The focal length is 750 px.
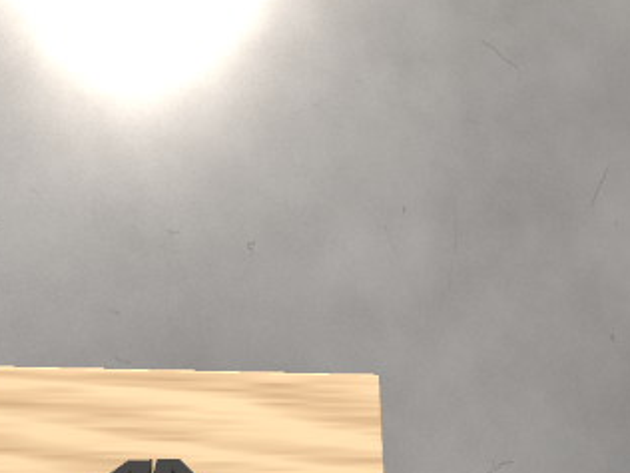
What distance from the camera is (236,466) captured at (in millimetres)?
156

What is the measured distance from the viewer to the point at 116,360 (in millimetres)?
199

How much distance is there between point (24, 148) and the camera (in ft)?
0.681

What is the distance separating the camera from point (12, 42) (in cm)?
21.5

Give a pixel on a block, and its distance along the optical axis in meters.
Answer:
(188, 418), 0.155 meters

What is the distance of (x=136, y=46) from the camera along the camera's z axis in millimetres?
229
